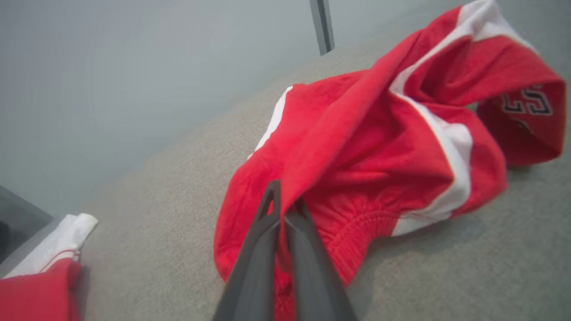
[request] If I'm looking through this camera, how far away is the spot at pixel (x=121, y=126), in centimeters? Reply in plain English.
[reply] The range from the camera to the spot at pixel (x=121, y=126) is 55.6cm.
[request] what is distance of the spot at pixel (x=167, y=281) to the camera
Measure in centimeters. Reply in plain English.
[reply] The spot at pixel (x=167, y=281) appears at a camera distance of 17.4cm.
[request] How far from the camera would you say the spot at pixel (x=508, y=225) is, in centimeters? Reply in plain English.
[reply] The distance between the lens and the spot at pixel (x=508, y=225) is 13.5cm.
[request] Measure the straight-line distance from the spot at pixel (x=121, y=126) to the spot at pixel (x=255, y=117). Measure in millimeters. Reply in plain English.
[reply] Between the spot at pixel (x=121, y=126) and the spot at pixel (x=255, y=117), the distance is 458mm.
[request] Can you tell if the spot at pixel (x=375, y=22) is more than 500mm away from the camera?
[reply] Yes.
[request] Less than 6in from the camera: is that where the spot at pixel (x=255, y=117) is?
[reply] No.
